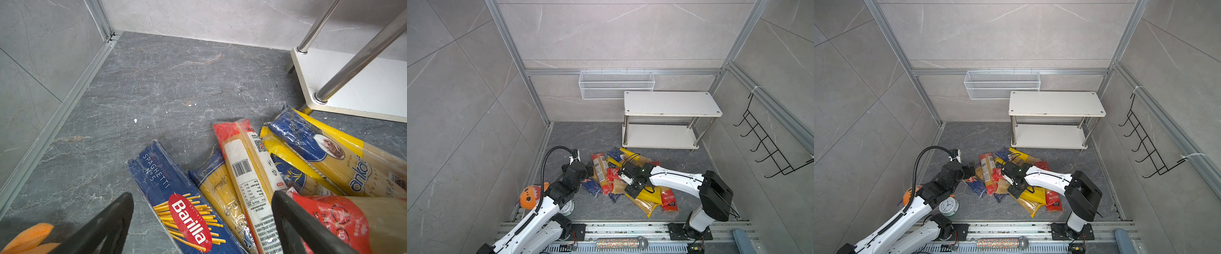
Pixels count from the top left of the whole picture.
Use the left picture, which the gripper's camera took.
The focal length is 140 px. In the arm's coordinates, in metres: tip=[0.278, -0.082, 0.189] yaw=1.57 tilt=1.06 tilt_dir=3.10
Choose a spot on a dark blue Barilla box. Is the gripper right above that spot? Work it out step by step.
Dark blue Barilla box: at (176, 198)
Going straight down, the gripper lands at: (195, 213)
Gap right in the picture ≈ -0.029 m
Gap up in the picture ≈ 0.019 m
Picture right, in the arm's axes = (cos(yaw), sin(yaw)) = (cos(1.57), sin(1.57)) = (0.001, 1.000)
Picture up, in the arm's axes = (-sin(yaw), cos(yaw)) = (-1.000, 0.001)
Move = gap right × picture right + gap up × picture up = -0.029 × (0.001, 1.000) + 0.019 × (-1.000, 0.001) = (-0.019, -0.029) m
Goal = tip + move = (0.278, -0.082) + (-0.019, -0.029) = (0.259, -0.111) m
Length of the move = √((-0.019)² + (-0.029)²) = 0.035 m
Lined up (within 0.02 m)? 0.035 ≥ 0.02, so no
